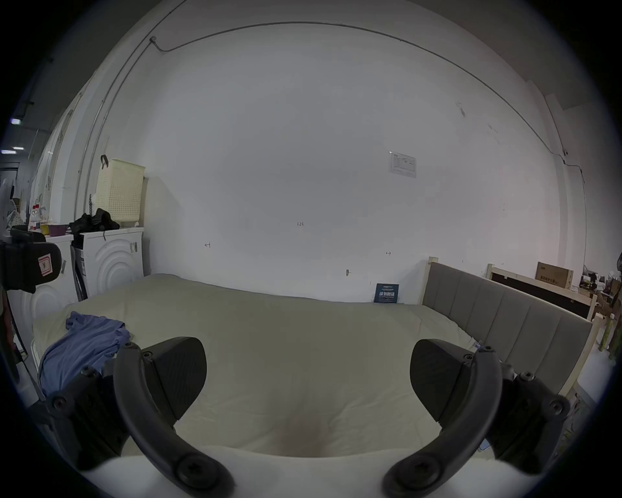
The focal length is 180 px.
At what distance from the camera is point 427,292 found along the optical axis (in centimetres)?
111.8

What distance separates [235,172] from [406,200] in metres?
1.208

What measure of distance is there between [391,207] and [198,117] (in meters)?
1.663

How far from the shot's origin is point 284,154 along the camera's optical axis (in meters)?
1.119

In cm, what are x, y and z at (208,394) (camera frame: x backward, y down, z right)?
(-33.4, 38.1, -27.0)

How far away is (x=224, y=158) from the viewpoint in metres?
1.111

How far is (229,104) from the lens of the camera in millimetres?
1049

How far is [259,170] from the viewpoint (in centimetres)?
112.9

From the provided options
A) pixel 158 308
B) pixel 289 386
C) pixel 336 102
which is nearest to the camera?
pixel 289 386

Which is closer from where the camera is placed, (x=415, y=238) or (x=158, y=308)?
(x=158, y=308)

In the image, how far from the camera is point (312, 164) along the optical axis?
3.709ft

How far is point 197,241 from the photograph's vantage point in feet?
3.877

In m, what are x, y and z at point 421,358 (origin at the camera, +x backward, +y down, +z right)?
(-0.074, 0.056, 0.057)

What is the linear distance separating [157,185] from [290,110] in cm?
122.2

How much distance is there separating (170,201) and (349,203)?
4.446ft

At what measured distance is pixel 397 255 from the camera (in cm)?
121.1

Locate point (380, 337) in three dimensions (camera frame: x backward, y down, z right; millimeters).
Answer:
(-735, 396, 312)

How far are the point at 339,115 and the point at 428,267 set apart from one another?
1.272 metres

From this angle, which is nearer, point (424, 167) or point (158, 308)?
point (158, 308)

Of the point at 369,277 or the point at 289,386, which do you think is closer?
the point at 289,386

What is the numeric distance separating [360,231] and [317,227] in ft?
0.943

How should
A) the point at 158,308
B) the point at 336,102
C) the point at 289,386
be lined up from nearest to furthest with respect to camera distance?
the point at 289,386 < the point at 158,308 < the point at 336,102
